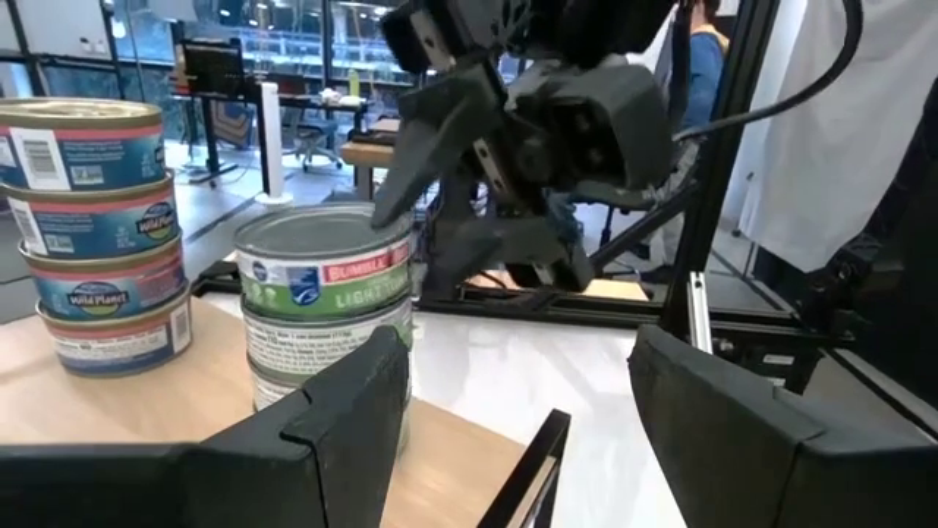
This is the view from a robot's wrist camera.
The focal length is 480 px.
What's the sideways correction so the jaws line up with the green-labelled tin at x=324, y=266?
A) left by 7.3 centimeters B) right by 7.3 centimeters
A
How far from the camera would you say the green-labelled tin at x=324, y=266 is?
A) 12.1 centimeters B) 19.8 centimeters C) 4.5 centimeters D) 7.4 centimeters
B
